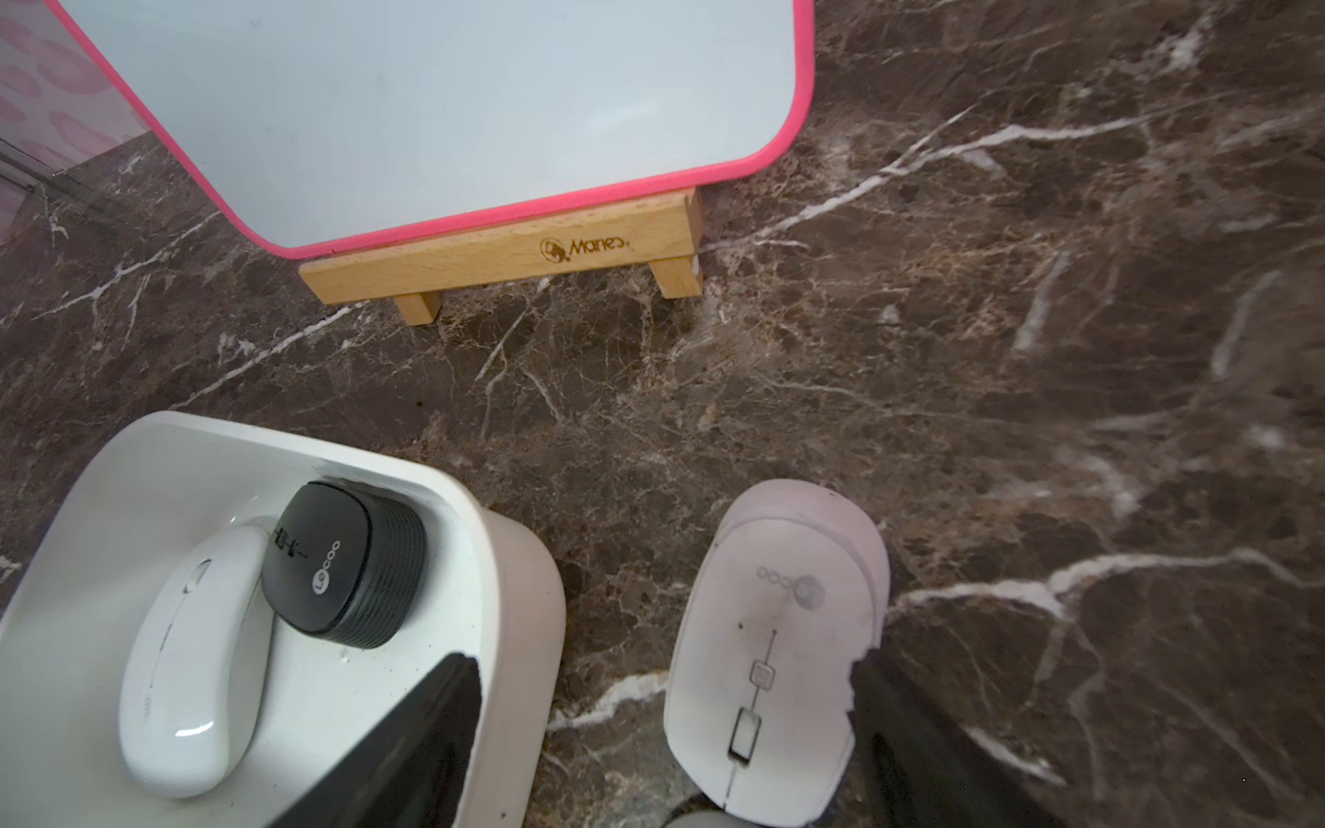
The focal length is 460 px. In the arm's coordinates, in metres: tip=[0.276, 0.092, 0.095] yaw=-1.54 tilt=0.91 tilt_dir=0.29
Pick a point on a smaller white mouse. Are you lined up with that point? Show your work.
Smaller white mouse: at (195, 674)
Where the gripper would land if lowered straight down: (716, 662)
Gap right in the image ≈ -0.232 m
Gap up in the image ≈ -0.010 m
Image right, in the arm's axes = (cos(yaw), sin(yaw)) = (cos(-1.54), sin(-1.54)) = (0.031, -1.000)
Image up, in the arm's axes = (-sin(yaw), cos(yaw)) = (1.000, 0.031)
Move = gap right · image right + gap up · image up = -0.232 · (0.031, -1.000) + (-0.010) · (1.000, 0.031) = (-0.017, 0.232) m
Goal = tip + move = (0.276, 0.092) + (-0.017, 0.232) = (0.259, 0.324) m
Distance to move = √((-0.017)² + 0.232²) = 0.233 m
Lined up (within 0.02 m)? 0.233 ≥ 0.02, so no
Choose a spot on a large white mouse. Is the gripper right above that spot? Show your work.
Large white mouse: at (789, 593)
Where the gripper would land if lowered straight down: (716, 662)
Gap right in the image ≈ 0.024 m
Gap up in the image ≈ 0.018 m
Image right, in the arm's axes = (cos(yaw), sin(yaw)) = (cos(-1.54), sin(-1.54)) = (0.031, -1.000)
Image up, in the arm's axes = (-sin(yaw), cos(yaw)) = (1.000, 0.031)
Move = gap right · image right + gap up · image up = 0.024 · (0.031, -1.000) + 0.018 · (1.000, 0.031) = (0.019, -0.023) m
Goal = tip + move = (0.276, 0.092) + (0.019, -0.023) = (0.295, 0.069) m
Distance to move = √(0.019² + (-0.023)²) = 0.030 m
Lined up (within 0.02 m)? 0.030 ≥ 0.02, so no
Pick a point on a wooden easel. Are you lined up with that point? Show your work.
Wooden easel: at (651, 228)
Where the gripper would land if lowered straight down: (716, 662)
Gap right in the image ≈ -0.011 m
Gap up in the image ≈ 0.134 m
Image right, in the arm's axes = (cos(yaw), sin(yaw)) = (cos(-1.54), sin(-1.54)) = (0.031, -1.000)
Image up, in the arm's axes = (-sin(yaw), cos(yaw)) = (1.000, 0.031)
Move = gap right · image right + gap up · image up = -0.011 · (0.031, -1.000) + 0.134 · (1.000, 0.031) = (0.134, 0.015) m
Goal = tip + move = (0.276, 0.092) + (0.134, 0.015) = (0.410, 0.107) m
Distance to move = √(0.134² + 0.015²) = 0.135 m
Lined up (within 0.02 m)? 0.135 ≥ 0.02, so no
